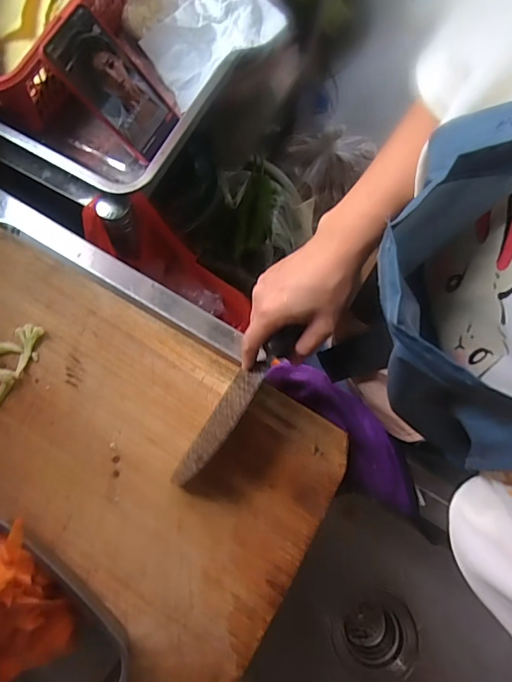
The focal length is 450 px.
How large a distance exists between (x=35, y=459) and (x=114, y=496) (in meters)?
0.086

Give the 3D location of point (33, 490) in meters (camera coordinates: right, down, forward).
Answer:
(-0.216, 0.145, 0.416)

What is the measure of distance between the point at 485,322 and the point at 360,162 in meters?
0.955

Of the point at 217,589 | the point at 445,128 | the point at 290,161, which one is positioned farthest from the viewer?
the point at 290,161

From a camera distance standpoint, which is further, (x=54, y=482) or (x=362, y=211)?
(x=54, y=482)

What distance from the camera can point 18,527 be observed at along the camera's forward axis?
357 millimetres

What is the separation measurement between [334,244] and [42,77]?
37.0 cm

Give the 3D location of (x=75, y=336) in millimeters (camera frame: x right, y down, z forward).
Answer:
(-188, -5, 444)

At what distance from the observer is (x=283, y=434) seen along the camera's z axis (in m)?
0.446

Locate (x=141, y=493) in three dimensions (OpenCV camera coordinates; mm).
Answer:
(-111, 145, 423)

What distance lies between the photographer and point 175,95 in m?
0.533

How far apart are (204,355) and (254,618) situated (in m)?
0.240

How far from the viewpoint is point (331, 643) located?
62.9 centimetres

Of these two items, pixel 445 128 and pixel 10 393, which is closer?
pixel 445 128

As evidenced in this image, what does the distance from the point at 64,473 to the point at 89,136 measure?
0.392m

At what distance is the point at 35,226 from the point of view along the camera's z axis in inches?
19.44

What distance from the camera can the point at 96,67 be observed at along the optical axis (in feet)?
1.408

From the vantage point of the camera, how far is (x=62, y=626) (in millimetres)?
385

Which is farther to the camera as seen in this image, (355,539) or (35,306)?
(355,539)

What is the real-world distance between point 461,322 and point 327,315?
0.389 ft

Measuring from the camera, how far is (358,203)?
13.89 inches

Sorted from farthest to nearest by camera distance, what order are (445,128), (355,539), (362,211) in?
(355,539)
(362,211)
(445,128)

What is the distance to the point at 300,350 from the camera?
386mm
